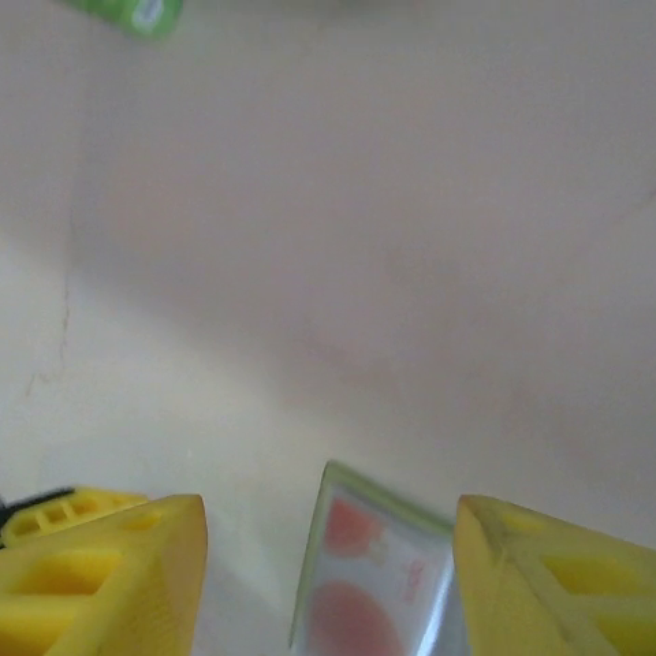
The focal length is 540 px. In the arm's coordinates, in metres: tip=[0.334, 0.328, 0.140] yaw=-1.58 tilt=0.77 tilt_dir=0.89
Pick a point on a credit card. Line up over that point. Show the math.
Credit card: pixel (373, 581)
Where the gripper would land: (538, 416)
Error right in the picture: about -0.063 m
Error up in the picture: about -0.077 m
Picture right, in the arm's axes = (cos(yaw), sin(yaw)) = (cos(-1.58), sin(-1.58)) = (-0.009, -1.000)
Picture up, in the arm's axes = (-sin(yaw), cos(yaw)) = (1.000, -0.009)
Move = error right * picture right + error up * picture up = -0.063 * (-0.009, -1.000) + (-0.077) * (1.000, -0.009) = (-0.076, 0.064) m
Goal = tip + move = (0.334, 0.328) + (-0.076, 0.064) = (0.258, 0.392) m
Length of the move = sqrt((-0.076)^2 + 0.064^2) = 0.099 m
Lined up already (within 0.02 m)? 0.099 >= 0.02, so no
